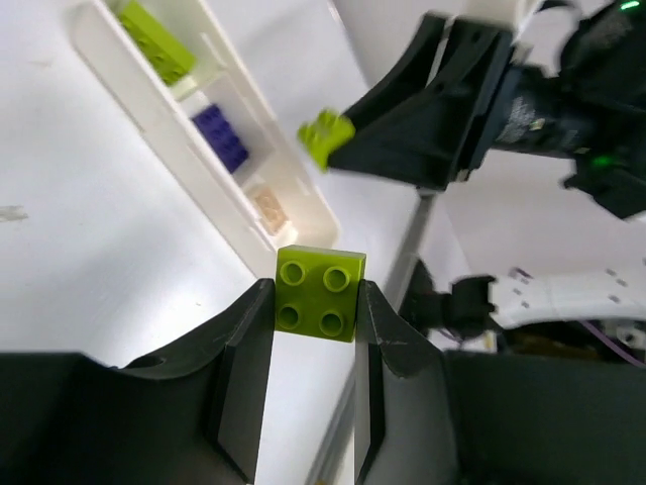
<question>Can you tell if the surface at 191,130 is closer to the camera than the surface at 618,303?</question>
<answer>yes</answer>
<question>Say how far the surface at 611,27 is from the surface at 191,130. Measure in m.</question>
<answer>0.284 m</answer>
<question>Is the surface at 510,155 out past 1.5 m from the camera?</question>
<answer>no</answer>
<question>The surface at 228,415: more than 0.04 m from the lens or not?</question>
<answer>yes</answer>
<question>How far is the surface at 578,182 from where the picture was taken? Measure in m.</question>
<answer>0.302 m</answer>
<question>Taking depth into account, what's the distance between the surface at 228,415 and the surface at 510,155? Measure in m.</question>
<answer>0.770 m</answer>
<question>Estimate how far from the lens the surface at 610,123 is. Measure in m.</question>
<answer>0.274 m</answer>
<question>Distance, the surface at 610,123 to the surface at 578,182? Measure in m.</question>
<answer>0.046 m</answer>
